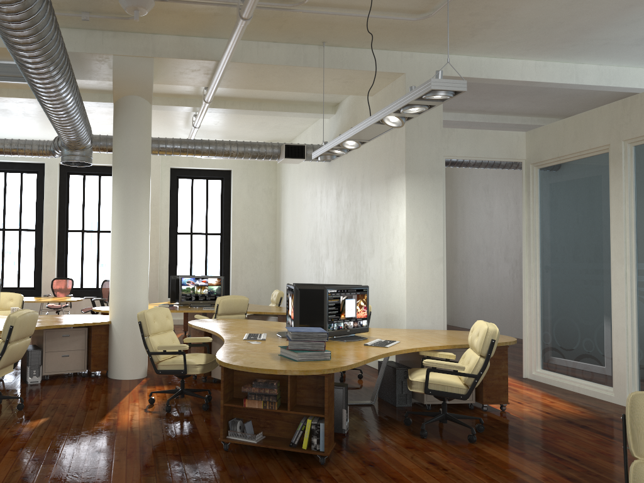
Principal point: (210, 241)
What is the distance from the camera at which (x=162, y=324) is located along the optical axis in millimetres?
6020

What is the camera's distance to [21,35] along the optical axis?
453 centimetres

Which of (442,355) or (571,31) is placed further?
(571,31)

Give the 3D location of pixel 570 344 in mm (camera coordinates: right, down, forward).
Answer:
(4531, 1302, 7016)

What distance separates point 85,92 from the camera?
9.59 meters

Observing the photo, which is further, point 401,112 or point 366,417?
point 366,417

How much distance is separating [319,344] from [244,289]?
31.9ft

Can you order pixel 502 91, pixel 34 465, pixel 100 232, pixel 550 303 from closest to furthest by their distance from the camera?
pixel 34 465
pixel 550 303
pixel 502 91
pixel 100 232

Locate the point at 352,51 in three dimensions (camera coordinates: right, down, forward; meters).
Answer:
(1.91, -2.55, 7.49)

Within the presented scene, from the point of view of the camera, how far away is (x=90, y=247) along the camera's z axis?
20.3 metres

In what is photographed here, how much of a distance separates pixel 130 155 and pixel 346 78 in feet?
10.6

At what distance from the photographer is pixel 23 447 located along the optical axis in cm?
450

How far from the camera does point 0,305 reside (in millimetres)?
8674

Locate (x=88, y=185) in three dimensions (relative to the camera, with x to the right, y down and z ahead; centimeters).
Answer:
(-444, -206, 2037)

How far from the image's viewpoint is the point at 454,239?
14596 millimetres

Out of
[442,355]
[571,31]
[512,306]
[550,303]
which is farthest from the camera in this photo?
[512,306]

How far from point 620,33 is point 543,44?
32.3 inches

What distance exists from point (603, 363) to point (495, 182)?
24.0 ft

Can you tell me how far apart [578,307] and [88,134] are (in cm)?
713

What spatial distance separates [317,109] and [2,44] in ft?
18.4

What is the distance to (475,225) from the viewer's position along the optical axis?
1369 centimetres

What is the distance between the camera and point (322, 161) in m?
10.5

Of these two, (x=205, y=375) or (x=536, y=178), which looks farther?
(x=536, y=178)
